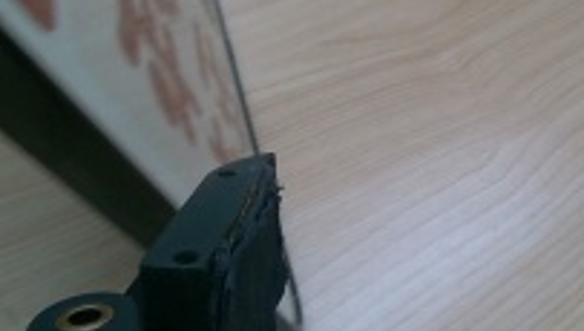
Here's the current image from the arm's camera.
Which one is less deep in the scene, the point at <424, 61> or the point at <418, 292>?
the point at <418, 292>
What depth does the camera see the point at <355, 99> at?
~29.7 centimeters
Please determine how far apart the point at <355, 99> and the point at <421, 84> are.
~3.6 centimeters
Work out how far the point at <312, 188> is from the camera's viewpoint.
~26.7 centimeters
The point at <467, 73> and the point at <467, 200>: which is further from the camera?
the point at <467, 73>
